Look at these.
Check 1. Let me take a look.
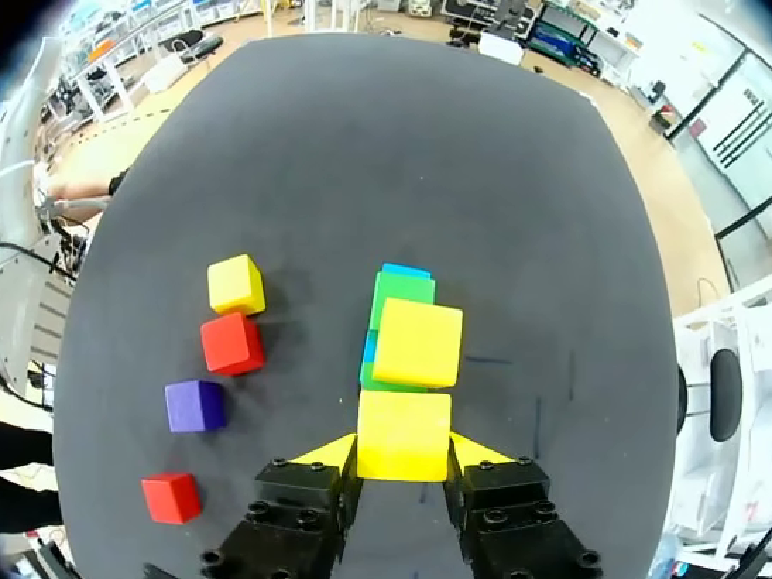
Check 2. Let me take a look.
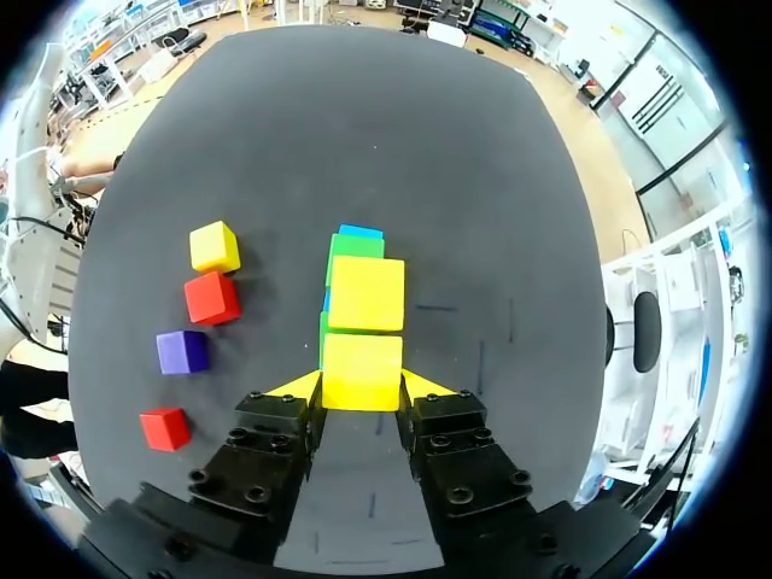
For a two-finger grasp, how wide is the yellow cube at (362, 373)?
Around 2.9 centimetres

